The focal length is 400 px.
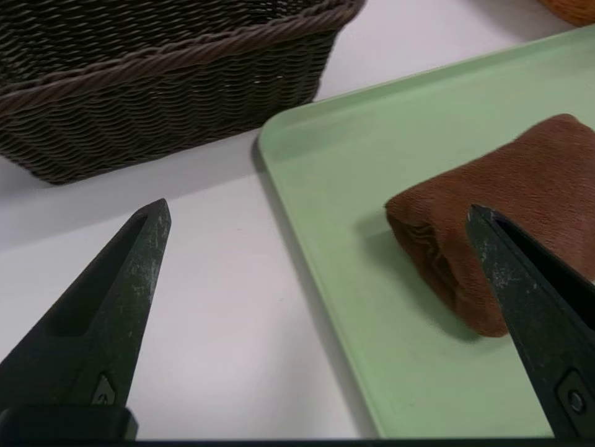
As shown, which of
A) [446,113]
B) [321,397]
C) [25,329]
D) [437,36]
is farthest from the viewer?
[437,36]

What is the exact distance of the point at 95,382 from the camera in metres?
0.07

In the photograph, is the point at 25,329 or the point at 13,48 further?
the point at 13,48

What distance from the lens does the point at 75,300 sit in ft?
0.26

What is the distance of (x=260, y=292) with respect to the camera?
0.805 ft

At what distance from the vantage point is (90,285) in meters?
0.08

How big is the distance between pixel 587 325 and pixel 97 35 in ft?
1.40

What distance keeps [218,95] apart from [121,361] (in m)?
0.23

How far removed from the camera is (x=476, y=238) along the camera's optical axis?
119 mm

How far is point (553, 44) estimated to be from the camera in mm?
362

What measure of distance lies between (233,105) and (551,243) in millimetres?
219

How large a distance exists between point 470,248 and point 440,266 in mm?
30

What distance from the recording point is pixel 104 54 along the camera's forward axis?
0.38 m

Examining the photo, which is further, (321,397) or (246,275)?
(246,275)

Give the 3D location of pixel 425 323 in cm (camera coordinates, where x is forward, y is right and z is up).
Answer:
(22.5, 7.2, -5.6)

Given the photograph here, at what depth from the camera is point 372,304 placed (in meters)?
0.23

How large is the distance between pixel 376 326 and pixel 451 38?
1.018ft

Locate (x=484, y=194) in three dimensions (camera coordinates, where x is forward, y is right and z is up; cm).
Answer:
(20.4, 9.5, 1.5)

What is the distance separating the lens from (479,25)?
0.40m

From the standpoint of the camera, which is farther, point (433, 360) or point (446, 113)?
point (446, 113)

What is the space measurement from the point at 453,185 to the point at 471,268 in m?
0.05

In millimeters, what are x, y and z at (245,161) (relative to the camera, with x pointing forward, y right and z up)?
(313, -41, 49)

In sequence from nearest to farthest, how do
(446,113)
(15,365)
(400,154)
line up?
1. (15,365)
2. (400,154)
3. (446,113)
